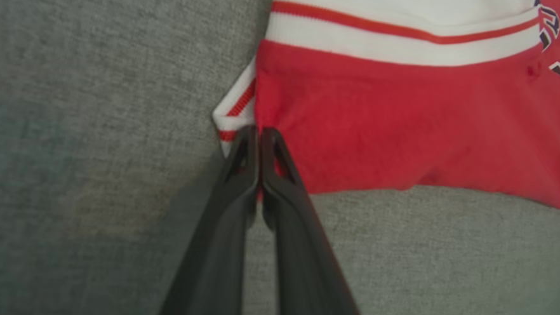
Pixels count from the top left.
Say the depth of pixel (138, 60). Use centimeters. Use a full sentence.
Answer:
From the lens, pixel (138, 60) is about 7.0 cm away.
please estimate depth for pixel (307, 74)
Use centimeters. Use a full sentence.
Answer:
In this image, the depth of pixel (307, 74) is roughly 8.0 cm.
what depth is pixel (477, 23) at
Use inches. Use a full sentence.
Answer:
The depth of pixel (477, 23) is 4.6 in.
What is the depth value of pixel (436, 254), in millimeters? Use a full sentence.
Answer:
From where the picture was taken, pixel (436, 254) is about 151 mm away.
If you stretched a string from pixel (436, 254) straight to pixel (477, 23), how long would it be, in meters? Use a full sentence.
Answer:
The 3D distance between pixel (436, 254) and pixel (477, 23) comes to 0.099 m.
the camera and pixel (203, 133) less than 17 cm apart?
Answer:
yes
